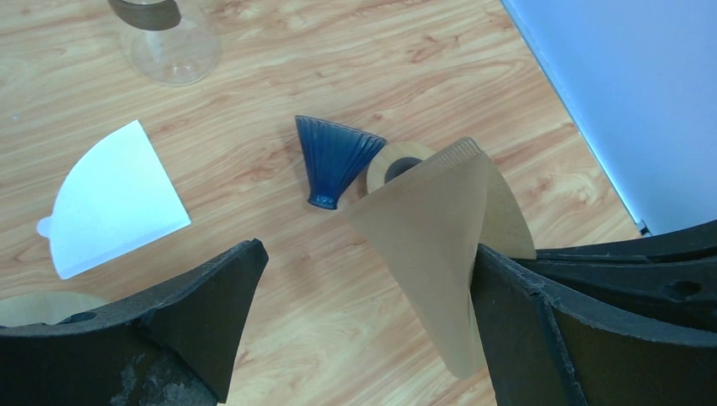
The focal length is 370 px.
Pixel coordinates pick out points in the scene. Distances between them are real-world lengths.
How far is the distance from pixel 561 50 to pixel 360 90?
0.323 metres

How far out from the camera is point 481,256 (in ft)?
0.435

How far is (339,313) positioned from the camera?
36.7 cm

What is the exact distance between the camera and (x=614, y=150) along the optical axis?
0.535 m

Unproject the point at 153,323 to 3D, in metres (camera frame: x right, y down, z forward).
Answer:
(-0.043, 0.024, 0.074)

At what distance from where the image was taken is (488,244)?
14.9 centimetres

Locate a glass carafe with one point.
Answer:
(173, 47)

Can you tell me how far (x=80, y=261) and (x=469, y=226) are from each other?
34.7cm

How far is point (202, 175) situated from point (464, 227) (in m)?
0.304

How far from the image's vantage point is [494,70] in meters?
0.488

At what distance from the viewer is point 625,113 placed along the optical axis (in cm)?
50.1

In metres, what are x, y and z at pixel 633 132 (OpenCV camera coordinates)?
(0.373, -0.103, 0.503)

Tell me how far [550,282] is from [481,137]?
1.264 ft

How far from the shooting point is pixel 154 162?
0.355 metres

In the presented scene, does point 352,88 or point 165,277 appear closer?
point 165,277

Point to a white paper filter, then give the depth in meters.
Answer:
(114, 199), 0.339 meters

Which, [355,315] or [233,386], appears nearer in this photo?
[233,386]

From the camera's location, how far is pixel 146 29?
0.307 m

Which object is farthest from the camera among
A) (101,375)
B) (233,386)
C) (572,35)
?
(572,35)
